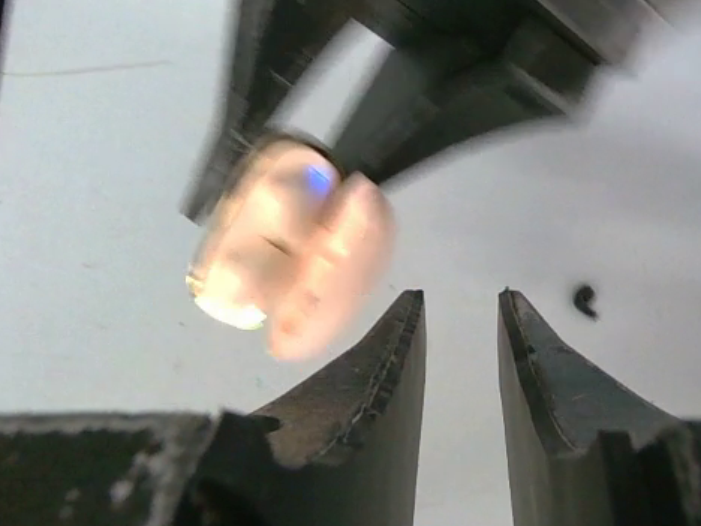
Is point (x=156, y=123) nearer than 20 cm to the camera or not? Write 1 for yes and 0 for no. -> 0
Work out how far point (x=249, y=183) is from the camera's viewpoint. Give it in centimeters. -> around 16.8 cm
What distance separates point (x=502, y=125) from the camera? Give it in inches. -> around 5.8 in
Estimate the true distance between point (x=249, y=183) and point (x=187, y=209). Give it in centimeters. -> around 4.4 cm
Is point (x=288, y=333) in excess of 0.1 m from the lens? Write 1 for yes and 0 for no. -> 1
